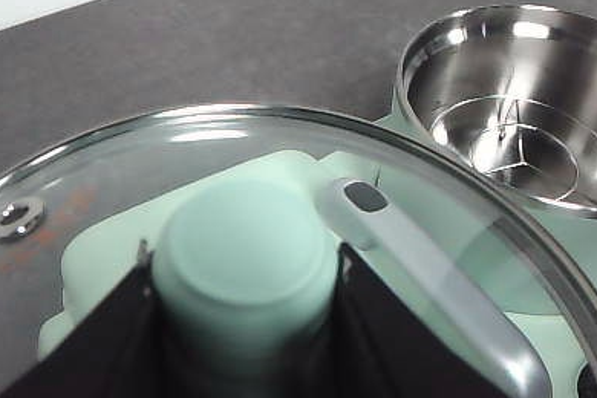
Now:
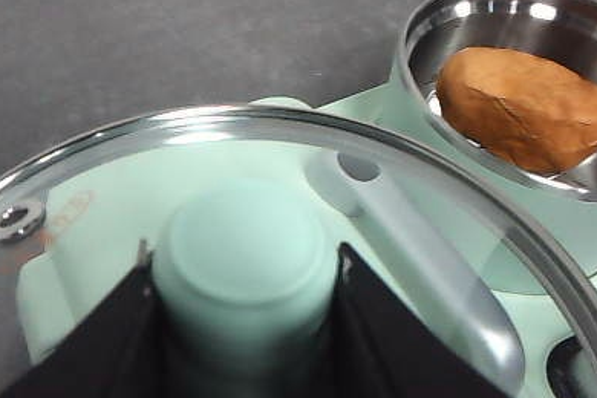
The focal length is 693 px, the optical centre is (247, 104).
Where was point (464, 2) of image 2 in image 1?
[456, 29]
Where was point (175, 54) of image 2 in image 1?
[182, 101]
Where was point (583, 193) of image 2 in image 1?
[596, 211]
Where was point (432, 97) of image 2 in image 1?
[435, 126]
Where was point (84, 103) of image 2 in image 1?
hidden
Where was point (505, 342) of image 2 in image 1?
[528, 369]
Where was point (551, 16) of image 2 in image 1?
[545, 34]
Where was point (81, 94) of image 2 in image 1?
hidden
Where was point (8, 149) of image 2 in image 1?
hidden
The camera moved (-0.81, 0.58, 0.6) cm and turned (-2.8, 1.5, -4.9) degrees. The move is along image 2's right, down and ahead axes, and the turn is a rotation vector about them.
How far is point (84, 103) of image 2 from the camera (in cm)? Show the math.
In image 1: hidden, so can't triangulate
Depth by eye ≈ 52.0 cm
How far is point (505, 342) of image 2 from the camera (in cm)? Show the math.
In image 1: (528, 369)
Lens distortion: small
Without the rotation = (528, 369) rotated by (2.8, -1.5, 4.9) degrees = (481, 350)
Disparity in x = 481 - 505 = -24 px
Pixels from centre = 481 - 247 = 234 px
Depth = (focal length · move right - pixels from centre · move ahead) / disparity = (693 · (-0.81) - 234 · 0.6) / (-24) = (-561.33 - 140.4) / (-24) = -701.73 / (-24) = 29.2 cm
